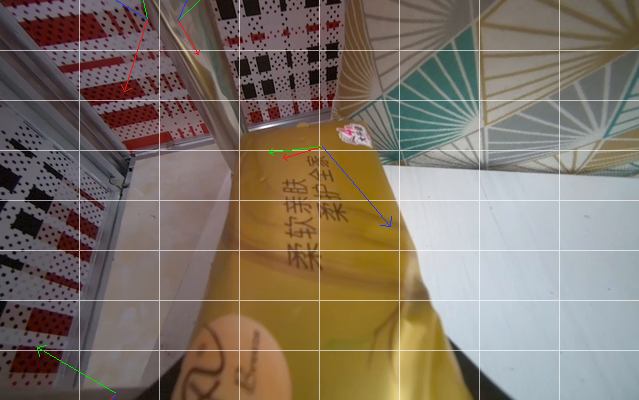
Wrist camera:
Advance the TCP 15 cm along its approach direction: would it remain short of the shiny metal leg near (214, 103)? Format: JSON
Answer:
{"result": false}
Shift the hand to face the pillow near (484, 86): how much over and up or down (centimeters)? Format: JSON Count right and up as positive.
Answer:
{"right_cm": 10.6, "up_cm": 8.3}
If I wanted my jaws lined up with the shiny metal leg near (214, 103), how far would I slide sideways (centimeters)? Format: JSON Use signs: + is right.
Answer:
{"right_cm": -7.1}
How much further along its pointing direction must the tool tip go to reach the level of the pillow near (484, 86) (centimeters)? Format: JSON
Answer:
{"result_cm": 10.0}
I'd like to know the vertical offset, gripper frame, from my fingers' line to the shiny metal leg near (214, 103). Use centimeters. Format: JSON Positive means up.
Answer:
{"up_cm": 7.3}
